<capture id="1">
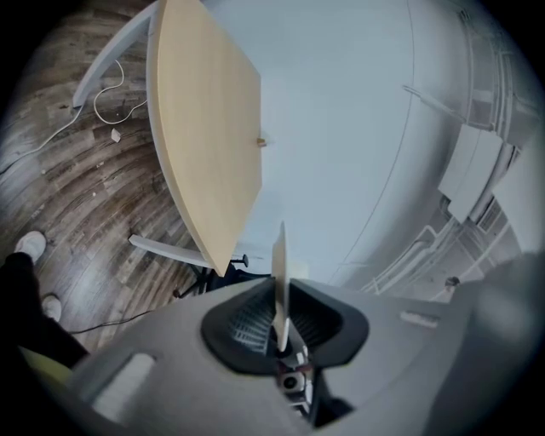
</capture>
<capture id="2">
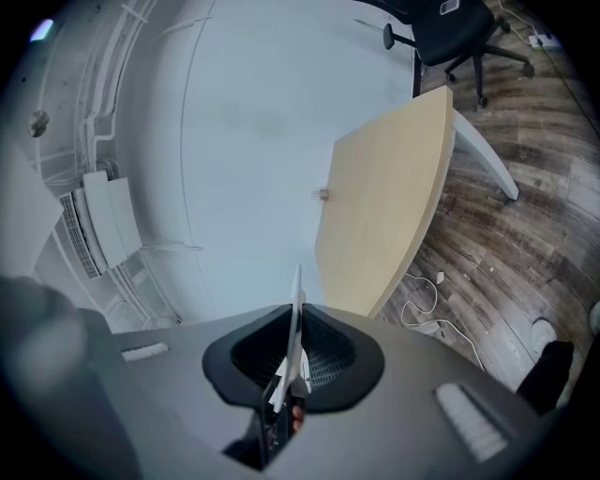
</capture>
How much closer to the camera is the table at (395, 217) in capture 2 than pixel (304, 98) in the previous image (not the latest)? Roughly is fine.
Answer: 47 centimetres
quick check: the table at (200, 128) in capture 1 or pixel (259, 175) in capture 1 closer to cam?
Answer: the table at (200, 128) in capture 1
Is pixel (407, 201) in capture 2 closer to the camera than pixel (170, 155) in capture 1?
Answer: no
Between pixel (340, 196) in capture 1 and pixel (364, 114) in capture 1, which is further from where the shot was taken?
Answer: pixel (340, 196) in capture 1
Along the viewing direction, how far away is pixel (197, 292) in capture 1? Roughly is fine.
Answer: 130 centimetres
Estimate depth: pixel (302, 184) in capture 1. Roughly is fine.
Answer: 130 centimetres
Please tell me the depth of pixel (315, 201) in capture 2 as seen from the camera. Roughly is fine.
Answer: 124 centimetres
